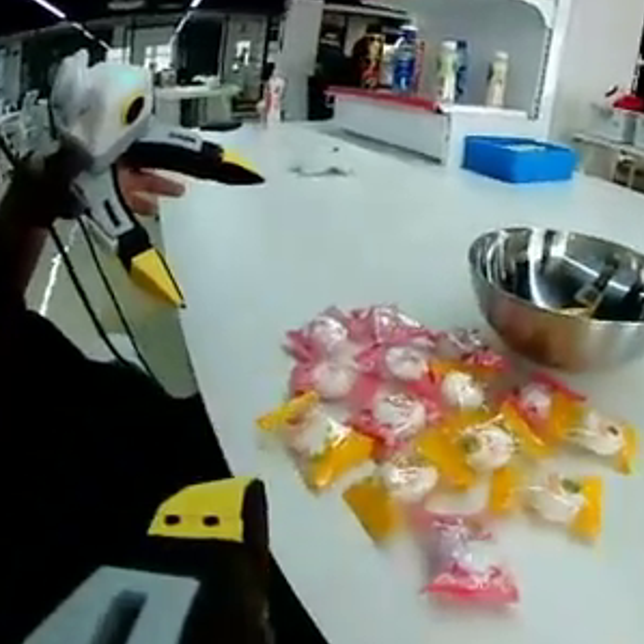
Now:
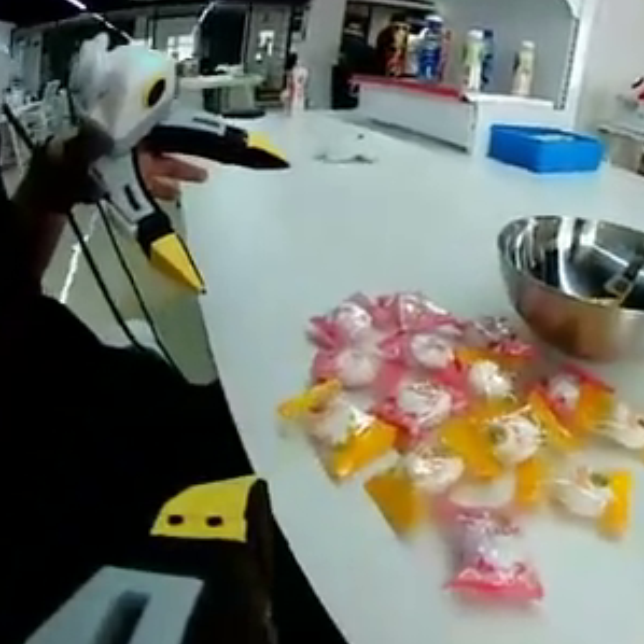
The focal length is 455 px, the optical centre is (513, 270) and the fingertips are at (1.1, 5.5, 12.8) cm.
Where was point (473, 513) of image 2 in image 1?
[447, 519]
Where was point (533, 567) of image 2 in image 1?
[507, 571]
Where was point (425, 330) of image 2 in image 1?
[399, 343]
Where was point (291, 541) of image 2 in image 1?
[274, 550]
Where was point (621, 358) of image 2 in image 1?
[591, 368]
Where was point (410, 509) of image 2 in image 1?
[387, 517]
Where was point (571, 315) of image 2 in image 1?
[541, 327]
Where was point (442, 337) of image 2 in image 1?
[416, 349]
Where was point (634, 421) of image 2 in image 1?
[604, 428]
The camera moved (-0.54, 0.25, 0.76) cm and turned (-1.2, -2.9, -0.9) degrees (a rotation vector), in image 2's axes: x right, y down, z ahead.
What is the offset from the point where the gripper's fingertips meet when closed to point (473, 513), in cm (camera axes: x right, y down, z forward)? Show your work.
Match in image 1: (447, 519)
Lens distortion: too large to triangulate
Depth ~ 21.7 cm
Right of the camera ~ -2.1 cm
Down from the camera ~ 12.9 cm
From the fingertips = (right, down, depth) - fingertips = (-2.1, 12.9, 21.7) - (1.1, 5.5, 12.8) = (-3.2, 7.4, 8.9) cm
Is that point where the fingertips would close? no
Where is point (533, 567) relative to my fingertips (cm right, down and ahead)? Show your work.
Match in image 1: (507, 571)
Lens distortion: too large to triangulate
Depth ~ 19.5 cm
Right of the camera ~ 1.0 cm
Down from the camera ~ 15.1 cm
From the fingertips = (right, down, depth) - fingertips = (1.0, 15.1, 19.5) - (1.1, 5.5, 12.8) = (-0.1, 9.6, 6.7) cm
Is that point where the fingertips would close? no
